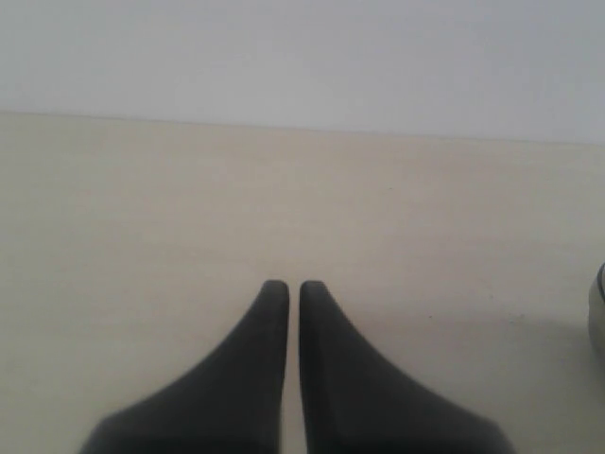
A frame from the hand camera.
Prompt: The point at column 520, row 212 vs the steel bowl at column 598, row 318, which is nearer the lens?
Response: The steel bowl at column 598, row 318

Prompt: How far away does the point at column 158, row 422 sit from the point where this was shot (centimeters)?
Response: 5.5 centimeters

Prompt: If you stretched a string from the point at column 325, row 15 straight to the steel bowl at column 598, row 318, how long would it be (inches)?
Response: 17.6 inches

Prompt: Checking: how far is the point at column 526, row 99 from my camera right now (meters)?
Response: 0.657 meters

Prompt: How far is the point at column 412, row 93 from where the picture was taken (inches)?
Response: 25.7 inches

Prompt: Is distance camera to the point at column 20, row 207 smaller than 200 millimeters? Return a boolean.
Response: False

